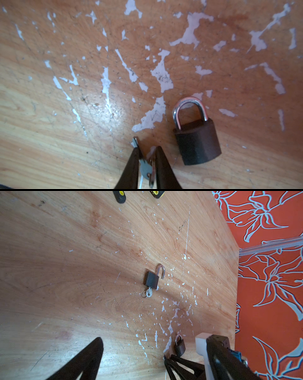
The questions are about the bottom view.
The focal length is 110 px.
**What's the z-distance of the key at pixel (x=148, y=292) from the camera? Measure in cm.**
About 22.9 centimeters

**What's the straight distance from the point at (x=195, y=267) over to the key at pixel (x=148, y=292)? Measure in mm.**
About 212 millimeters

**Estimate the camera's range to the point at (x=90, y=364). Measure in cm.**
About 8.1 centimeters

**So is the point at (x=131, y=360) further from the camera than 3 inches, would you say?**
Yep

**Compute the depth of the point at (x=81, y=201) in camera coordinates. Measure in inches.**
About 6.4 inches

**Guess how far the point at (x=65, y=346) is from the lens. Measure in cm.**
About 14.3 centimeters

